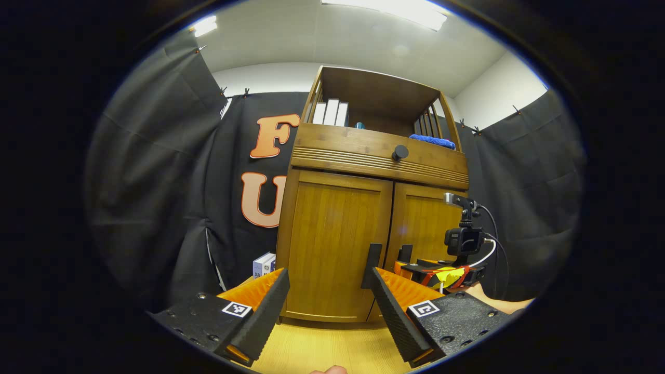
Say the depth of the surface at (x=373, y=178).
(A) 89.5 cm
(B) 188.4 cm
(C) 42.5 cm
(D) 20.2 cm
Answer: (C)
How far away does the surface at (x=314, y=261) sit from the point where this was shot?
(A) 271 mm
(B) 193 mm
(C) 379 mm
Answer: (C)
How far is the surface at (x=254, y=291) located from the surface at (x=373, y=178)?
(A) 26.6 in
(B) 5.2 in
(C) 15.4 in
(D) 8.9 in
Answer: (C)
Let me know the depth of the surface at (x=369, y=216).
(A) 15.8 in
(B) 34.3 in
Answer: (A)
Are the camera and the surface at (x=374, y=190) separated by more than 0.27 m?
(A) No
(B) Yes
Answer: (B)
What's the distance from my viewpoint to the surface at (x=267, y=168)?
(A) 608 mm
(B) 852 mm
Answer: (B)
